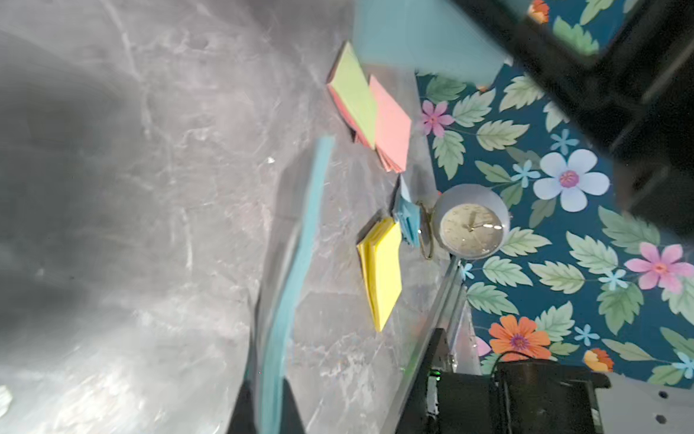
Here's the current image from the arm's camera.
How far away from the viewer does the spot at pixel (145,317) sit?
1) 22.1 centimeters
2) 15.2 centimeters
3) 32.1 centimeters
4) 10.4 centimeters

2)

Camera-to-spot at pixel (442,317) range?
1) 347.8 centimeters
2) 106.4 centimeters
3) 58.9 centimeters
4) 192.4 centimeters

3)

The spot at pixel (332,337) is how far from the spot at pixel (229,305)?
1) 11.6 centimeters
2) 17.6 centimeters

1)

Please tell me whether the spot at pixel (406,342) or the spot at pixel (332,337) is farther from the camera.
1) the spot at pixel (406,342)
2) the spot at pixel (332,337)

1)

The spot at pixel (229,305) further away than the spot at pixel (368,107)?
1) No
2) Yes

1)

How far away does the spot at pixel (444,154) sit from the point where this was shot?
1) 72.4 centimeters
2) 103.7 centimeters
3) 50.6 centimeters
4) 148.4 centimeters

1)

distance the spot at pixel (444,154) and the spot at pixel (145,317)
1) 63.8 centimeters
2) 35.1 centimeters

1)

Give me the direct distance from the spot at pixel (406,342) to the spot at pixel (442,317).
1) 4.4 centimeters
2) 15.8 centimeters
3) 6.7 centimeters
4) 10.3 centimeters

2)

